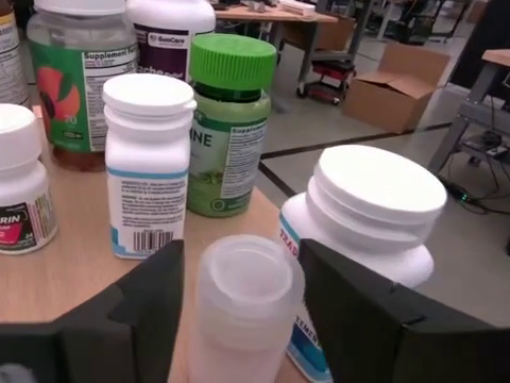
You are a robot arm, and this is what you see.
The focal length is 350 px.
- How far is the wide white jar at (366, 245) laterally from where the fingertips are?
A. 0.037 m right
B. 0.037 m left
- A
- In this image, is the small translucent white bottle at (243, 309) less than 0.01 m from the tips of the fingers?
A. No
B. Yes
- A
